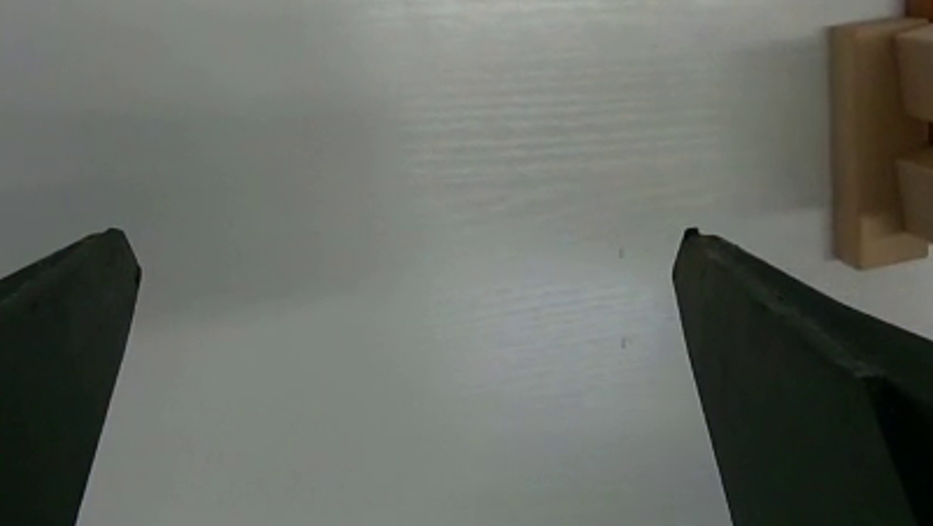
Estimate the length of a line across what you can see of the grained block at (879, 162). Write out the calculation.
Physical size ~ 8.9 cm
Edge pixels: (876, 22), (882, 264)
Size in the image = sqrt((882 - 876)**2 + (264 - 22)**2) = 242 px
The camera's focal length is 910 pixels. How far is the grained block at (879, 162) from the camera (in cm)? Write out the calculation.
Distance = focal length * physical size / size in the image = 910 * 8.9 / 242 = 33.5 cm
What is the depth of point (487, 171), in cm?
31.0
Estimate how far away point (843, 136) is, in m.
0.33
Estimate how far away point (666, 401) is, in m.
0.34
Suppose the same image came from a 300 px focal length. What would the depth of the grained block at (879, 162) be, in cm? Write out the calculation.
Distance = focal length * physical size / size in the image = 300 * 8.9 / 242 = 11.0 cm
